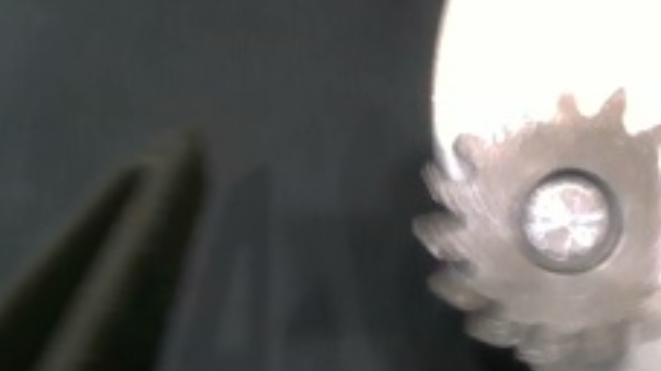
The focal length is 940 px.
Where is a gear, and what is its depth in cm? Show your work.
Pixel: (563, 236)
Opposite edges: (524, 124), (613, 354)
Span in pixels = sqrt((613 - 524)^2 + (354 - 124)^2) = 247 px
True span: about 4.0 cm
Depth = focal length * true span / span in pixels = 940 * 4.0 / 247 = 15.2 cm
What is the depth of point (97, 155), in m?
0.170
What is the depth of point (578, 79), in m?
0.163
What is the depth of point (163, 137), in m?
0.170
